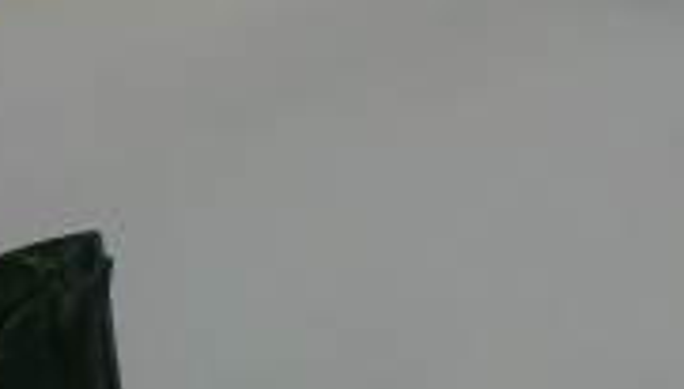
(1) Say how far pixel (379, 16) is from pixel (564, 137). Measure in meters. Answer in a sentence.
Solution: Pixel (379, 16) and pixel (564, 137) are 0.104m apart.
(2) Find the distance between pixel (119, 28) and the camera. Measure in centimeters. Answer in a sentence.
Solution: From the lens, pixel (119, 28) is about 33.9cm away.
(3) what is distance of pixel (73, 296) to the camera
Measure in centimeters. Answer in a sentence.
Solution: The estimated depth of pixel (73, 296) from the camera is 8.4cm.
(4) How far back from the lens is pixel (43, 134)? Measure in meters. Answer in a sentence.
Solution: The distance between the lens and pixel (43, 134) is 0.286m.
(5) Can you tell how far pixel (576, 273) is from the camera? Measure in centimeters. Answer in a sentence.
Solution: The range from the camera to pixel (576, 273) is 21.8cm.
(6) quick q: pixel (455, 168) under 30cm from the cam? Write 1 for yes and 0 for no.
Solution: 1
